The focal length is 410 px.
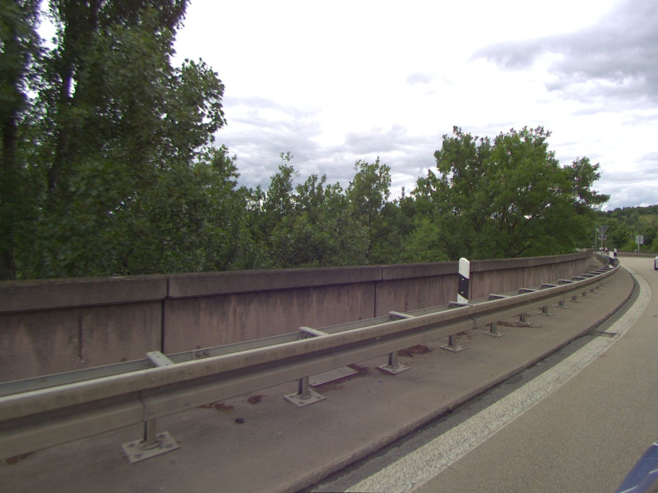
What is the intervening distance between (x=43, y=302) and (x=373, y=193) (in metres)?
18.7

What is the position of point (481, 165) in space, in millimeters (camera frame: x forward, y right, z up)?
(23325, 8829, 4492)

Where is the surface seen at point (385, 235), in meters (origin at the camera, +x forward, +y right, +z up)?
(24.86, 3.46, 0.67)

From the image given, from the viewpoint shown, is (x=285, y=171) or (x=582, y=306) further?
(x=285, y=171)

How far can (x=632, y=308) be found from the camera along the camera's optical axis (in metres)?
9.71

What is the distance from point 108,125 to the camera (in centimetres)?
451

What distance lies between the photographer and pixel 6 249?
4925 mm

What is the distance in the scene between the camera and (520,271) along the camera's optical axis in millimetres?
9802

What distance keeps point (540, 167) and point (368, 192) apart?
857 centimetres

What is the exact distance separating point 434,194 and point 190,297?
20.4m

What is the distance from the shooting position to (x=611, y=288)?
1305 cm

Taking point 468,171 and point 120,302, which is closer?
point 120,302

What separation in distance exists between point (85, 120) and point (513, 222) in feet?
79.6

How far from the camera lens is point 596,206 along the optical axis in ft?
84.0

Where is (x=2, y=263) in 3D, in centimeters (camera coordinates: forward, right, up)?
(474, -370, -18)

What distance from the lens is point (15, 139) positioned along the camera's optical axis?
6389 millimetres

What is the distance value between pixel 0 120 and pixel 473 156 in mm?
22125

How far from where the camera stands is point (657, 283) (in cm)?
1597

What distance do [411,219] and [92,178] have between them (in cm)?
1980

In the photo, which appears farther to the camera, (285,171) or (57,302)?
(285,171)

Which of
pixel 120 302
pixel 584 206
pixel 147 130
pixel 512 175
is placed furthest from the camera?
pixel 584 206

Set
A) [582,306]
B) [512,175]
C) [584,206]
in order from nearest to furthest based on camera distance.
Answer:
1. [582,306]
2. [512,175]
3. [584,206]

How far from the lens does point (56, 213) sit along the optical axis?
4.22 m
